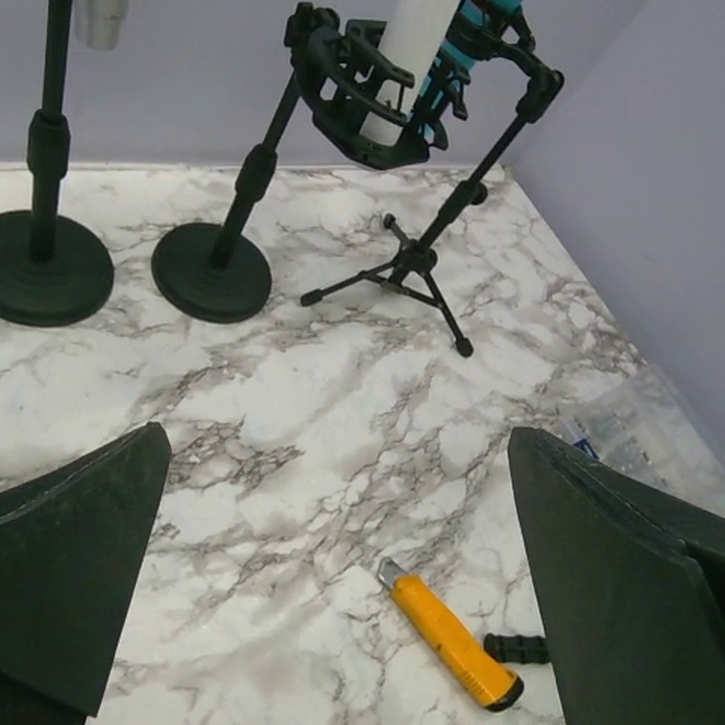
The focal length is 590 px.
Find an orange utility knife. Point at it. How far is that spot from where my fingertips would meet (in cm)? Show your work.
Where the fingertips would meet: at (341, 444), depth ≈ 14.9 cm
Orange utility knife: at (488, 680), depth ≈ 44.3 cm
Forward = object depth − fingertip depth = 44.3 − 14.9 = 29.4 cm
Right of the fingertips ≈ 9.8 cm
Down from the fingertips ≈ 21.6 cm
Total distance = √(forward² + right² + down²) = √(29.4² + 9.8² + 21.6²) = 37.8 cm
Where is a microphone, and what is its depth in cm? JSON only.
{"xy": [106, 29], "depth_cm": 35.4}
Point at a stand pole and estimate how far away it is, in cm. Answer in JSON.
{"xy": [209, 271], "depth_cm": 53.4}
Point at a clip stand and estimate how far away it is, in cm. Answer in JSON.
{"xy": [35, 268], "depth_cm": 45.7}
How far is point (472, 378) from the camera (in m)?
0.64
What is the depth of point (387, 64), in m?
0.31
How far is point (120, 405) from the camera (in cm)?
44.9
